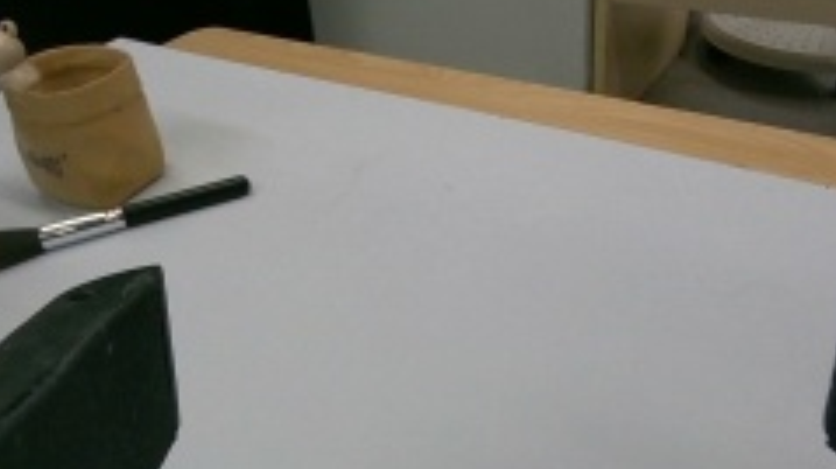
how wide is the tan wooden cup, more than 4 centimetres? Answer yes or no.

yes

I'm wondering how far the makeup brush at pixel (15, 243) is from the tan wooden cup at pixel (85, 134).

7.0 centimetres

Work out how far the makeup brush at pixel (15, 243) is from the camera's viewpoint.

41.0 centimetres

